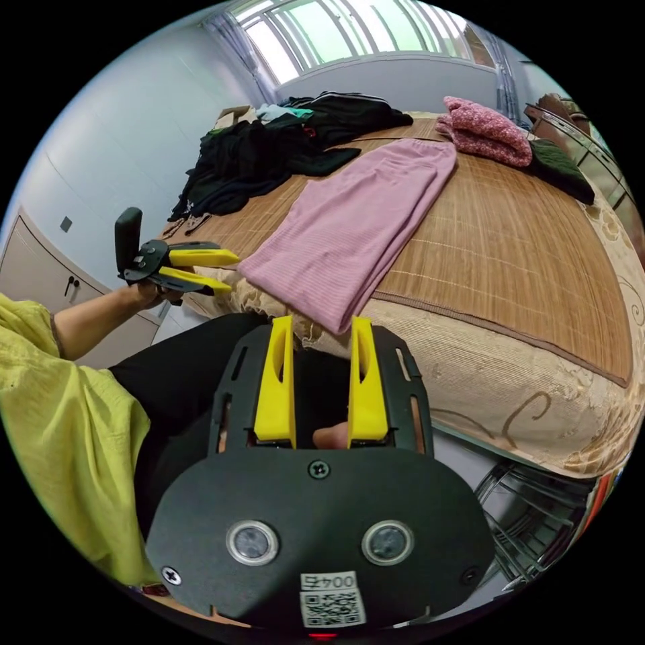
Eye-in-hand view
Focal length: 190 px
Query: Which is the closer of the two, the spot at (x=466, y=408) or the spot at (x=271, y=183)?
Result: spot at (x=466, y=408)
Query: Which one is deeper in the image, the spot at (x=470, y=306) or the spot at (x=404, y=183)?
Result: spot at (x=404, y=183)
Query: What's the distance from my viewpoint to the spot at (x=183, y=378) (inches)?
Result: 11.7
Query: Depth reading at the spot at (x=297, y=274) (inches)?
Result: 13.0
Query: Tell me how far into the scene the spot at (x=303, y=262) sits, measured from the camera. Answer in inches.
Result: 13.4
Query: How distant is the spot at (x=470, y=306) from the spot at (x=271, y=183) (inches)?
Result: 34.5
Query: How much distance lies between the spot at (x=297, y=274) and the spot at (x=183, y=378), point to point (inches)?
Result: 11.8
